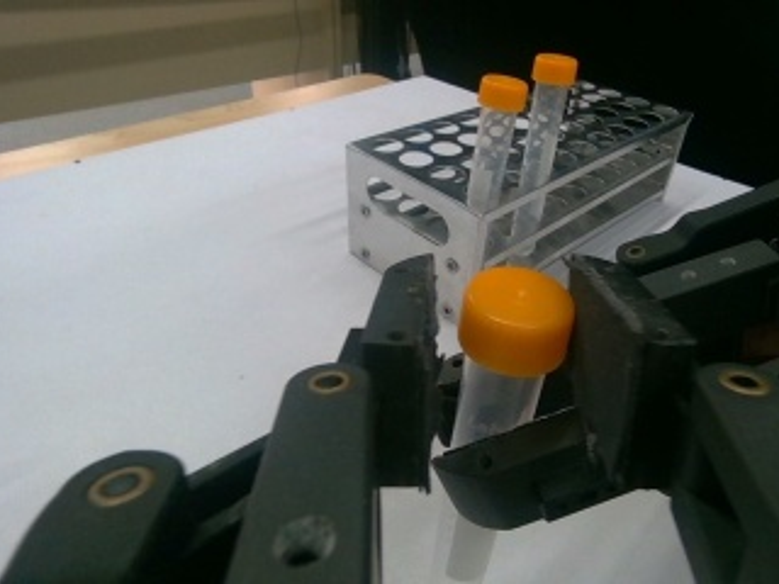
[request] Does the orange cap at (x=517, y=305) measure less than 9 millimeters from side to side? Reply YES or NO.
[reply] NO
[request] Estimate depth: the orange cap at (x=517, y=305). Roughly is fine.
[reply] 0.10 meters or so.
